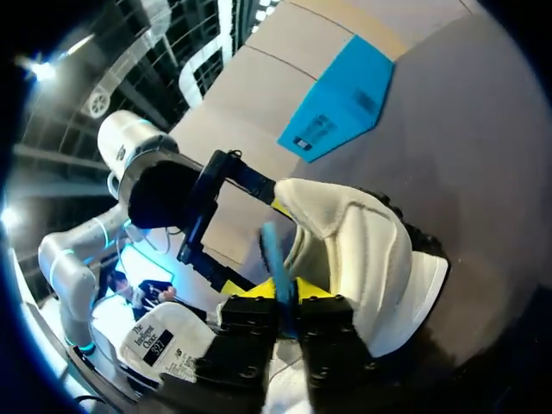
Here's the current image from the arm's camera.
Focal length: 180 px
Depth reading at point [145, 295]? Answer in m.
The camera depth at point [145, 295] is 1.07 m.

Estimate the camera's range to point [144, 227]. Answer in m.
In this image, the depth of point [144, 227] is roughly 0.12 m.

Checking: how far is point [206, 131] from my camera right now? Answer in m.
From the viewpoint of this photo, point [206, 131] is 1.51 m away.

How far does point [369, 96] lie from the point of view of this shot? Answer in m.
Looking through the camera, point [369, 96] is about 0.29 m away.

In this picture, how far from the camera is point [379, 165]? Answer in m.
Seen from the camera, point [379, 165] lies at a depth of 0.23 m.

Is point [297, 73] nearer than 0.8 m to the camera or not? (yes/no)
no

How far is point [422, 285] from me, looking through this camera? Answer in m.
Point [422, 285] has a depth from the camera of 0.09 m.

